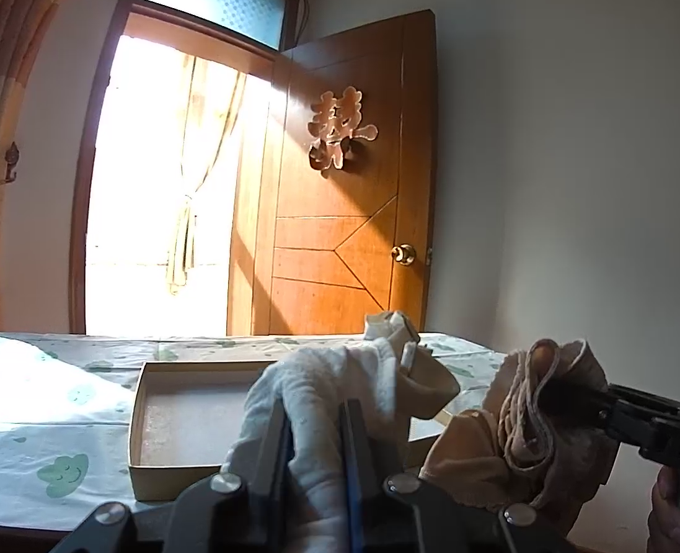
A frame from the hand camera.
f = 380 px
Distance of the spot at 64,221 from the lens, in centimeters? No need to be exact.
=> Around 99cm.
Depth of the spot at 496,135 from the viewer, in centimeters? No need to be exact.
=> Around 111cm.
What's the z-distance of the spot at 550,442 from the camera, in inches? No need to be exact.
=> Around 6in.
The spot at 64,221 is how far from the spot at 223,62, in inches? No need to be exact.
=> Around 43in.
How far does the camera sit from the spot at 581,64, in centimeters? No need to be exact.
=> Around 91cm.
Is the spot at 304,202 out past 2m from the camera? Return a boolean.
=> False
